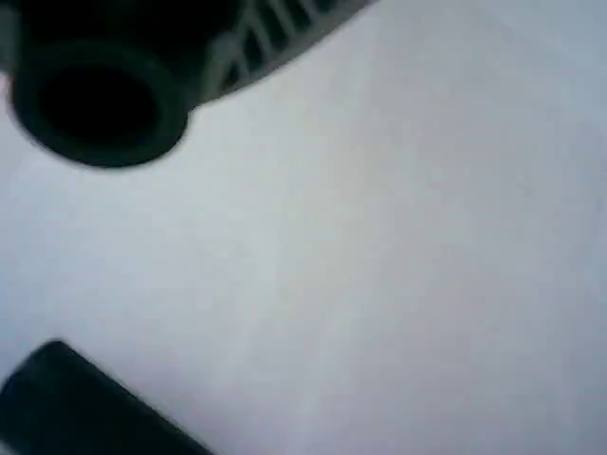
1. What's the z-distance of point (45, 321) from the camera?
around 23.0 cm
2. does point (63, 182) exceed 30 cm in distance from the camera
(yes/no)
no
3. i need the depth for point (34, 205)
around 20.5 cm
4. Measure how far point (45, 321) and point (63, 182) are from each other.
around 8.3 cm
